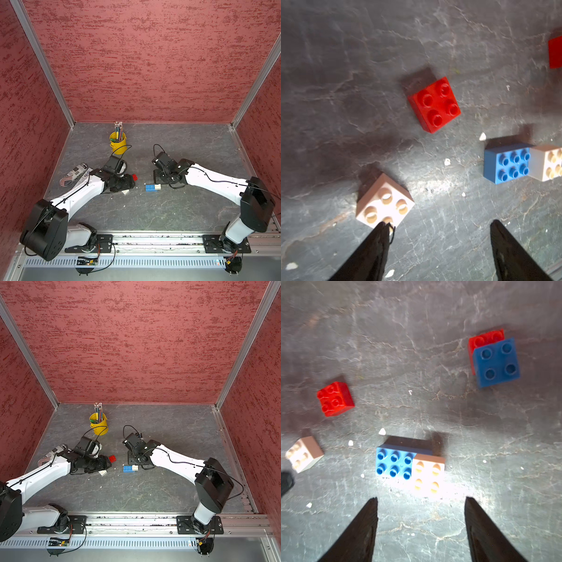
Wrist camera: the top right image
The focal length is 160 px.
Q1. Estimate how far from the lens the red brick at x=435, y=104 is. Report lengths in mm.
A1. Approx. 123 mm

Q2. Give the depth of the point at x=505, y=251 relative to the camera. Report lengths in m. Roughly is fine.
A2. Approx. 0.07 m

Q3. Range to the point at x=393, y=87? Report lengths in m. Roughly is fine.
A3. Approx. 0.13 m

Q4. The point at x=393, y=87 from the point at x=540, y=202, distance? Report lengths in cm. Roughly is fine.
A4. Approx. 26 cm

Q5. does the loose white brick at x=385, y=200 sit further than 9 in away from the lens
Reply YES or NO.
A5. NO

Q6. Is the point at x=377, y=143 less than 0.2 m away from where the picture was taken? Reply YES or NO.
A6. YES

